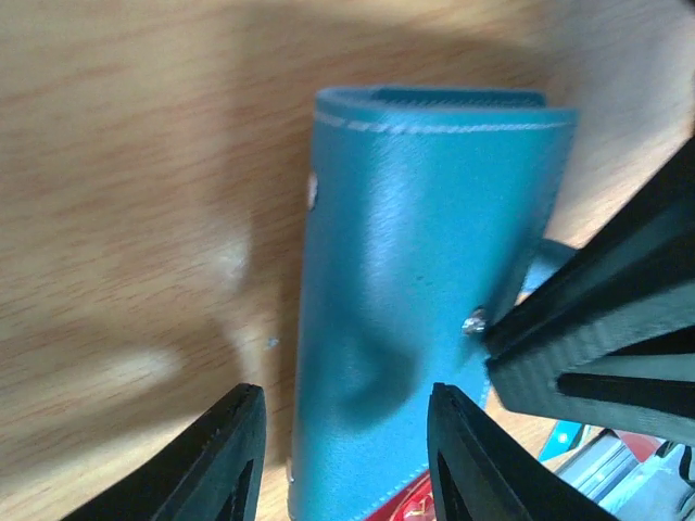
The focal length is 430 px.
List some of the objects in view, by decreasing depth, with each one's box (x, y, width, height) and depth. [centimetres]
1. light blue plastic object: [539, 420, 47, 41]; 24.2 cm
2. light blue plastic object: [290, 87, 286, 434]; 7.9 cm

